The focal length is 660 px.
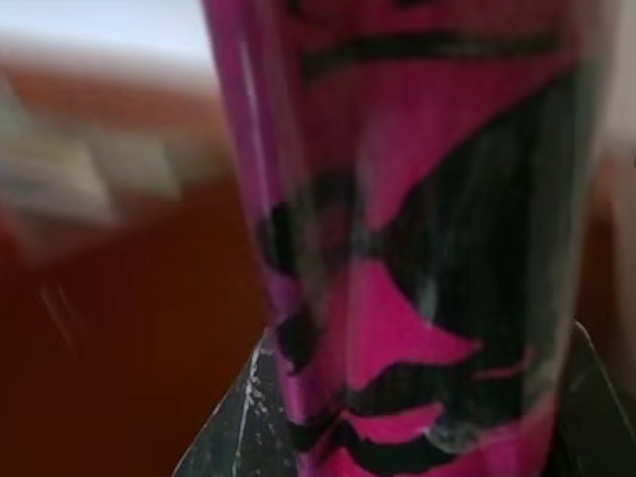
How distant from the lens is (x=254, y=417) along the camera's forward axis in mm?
70

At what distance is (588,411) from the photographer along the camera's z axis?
0.07 meters

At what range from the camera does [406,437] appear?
0.181 ft

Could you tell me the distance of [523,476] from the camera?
0.187 ft

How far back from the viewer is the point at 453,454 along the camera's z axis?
55 mm

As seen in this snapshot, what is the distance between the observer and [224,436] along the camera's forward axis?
6.9 centimetres

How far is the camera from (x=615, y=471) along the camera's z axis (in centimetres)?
6.0

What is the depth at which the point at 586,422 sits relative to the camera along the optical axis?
0.215 feet
